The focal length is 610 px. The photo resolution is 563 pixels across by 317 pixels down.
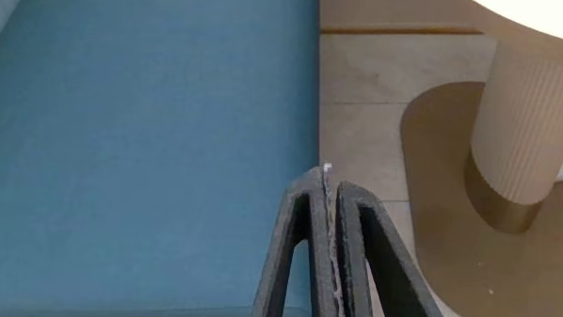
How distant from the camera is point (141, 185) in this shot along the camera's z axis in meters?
0.696

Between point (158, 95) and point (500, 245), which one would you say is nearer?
point (158, 95)

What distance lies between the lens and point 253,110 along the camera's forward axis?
79.9 cm

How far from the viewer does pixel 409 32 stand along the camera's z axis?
179.3 cm

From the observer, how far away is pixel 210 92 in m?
0.824

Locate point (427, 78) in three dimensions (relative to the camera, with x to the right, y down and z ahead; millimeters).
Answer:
(380, -206, 1657)

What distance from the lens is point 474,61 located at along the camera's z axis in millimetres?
1710

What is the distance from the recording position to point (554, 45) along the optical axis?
0.415 meters

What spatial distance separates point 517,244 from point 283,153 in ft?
2.342

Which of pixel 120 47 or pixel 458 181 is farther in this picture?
pixel 458 181

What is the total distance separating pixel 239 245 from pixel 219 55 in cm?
35.3

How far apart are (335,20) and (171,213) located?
47.88 inches

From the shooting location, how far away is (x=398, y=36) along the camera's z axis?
1796mm

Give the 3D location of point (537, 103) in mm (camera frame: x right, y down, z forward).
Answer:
(429, -90, 1062)

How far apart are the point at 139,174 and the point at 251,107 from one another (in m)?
0.177

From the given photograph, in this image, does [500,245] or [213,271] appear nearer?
[213,271]

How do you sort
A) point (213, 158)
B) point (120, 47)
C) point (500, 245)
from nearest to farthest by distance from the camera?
point (213, 158)
point (120, 47)
point (500, 245)

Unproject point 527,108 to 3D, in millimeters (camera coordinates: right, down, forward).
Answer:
(420, -83, 1078)

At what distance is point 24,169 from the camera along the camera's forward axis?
0.723 m

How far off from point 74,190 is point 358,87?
3.477 feet

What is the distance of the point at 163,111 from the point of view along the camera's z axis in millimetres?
797

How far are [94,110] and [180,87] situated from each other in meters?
0.116

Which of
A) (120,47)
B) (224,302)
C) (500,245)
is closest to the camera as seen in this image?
(224,302)
